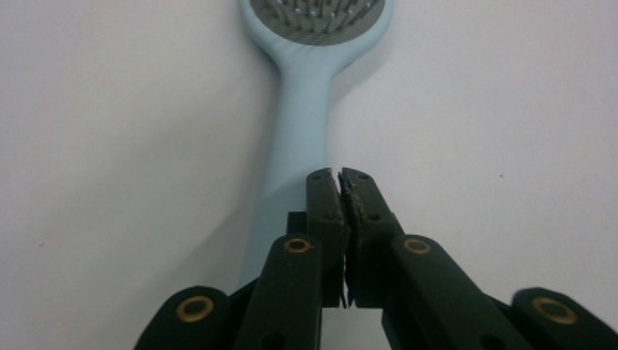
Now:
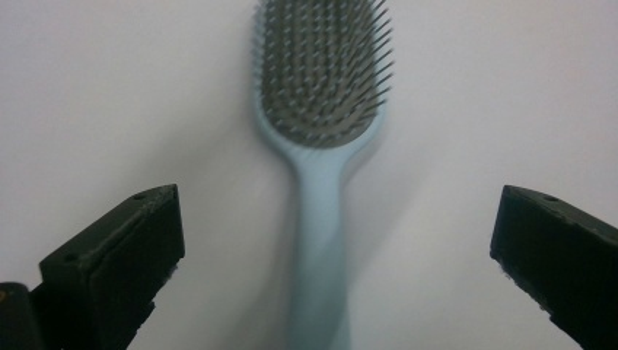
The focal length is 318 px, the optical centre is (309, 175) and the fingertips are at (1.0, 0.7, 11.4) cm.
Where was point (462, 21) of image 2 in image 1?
out of view
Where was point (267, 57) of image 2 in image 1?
out of view
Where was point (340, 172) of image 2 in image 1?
[332, 77]
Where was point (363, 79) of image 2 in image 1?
out of view
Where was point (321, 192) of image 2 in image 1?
[306, 90]
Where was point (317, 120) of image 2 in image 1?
[310, 11]
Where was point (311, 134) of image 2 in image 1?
[301, 27]
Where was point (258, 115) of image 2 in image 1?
[244, 3]
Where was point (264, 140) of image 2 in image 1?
[248, 36]
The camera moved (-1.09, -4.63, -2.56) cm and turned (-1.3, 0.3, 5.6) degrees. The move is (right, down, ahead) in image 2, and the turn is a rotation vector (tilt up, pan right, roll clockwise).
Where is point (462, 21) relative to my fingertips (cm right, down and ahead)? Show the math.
Match in image 1: out of view, so can't triangulate
Depth by eye ≈ 20.1 cm
Right of the camera = (x - centre x) × depth / focal length = (462 - 309) × 20.1 / 318 = 9.7 cm
Down from the camera = (y - centre y) × depth / focal length = (21 - 175) × 20.1 / 318 = -9.7 cm
Offset = (right, down, depth) - fingertips = (9.7, -9.7, 20.1) - (1.0, 0.7, 11.4) = (8.7, -10.4, 8.7) cm
If I closed now, would that point be between the fingertips? no
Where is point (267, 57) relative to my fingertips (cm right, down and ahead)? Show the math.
Match in image 1: out of view, so can't triangulate
Depth by eye ≈ 16.4 cm
Right of the camera = (x - centre x) × depth / focal length = (267 - 309) × 16.4 / 318 = -2.2 cm
Down from the camera = (y - centre y) × depth / focal length = (57 - 175) × 16.4 / 318 = -6.1 cm
Offset = (right, down, depth) - fingertips = (-2.2, -6.1, 16.4) - (1.0, 0.7, 11.4) = (-3.2, -6.8, 5.0) cm
If I closed now, would that point be between the fingertips? no
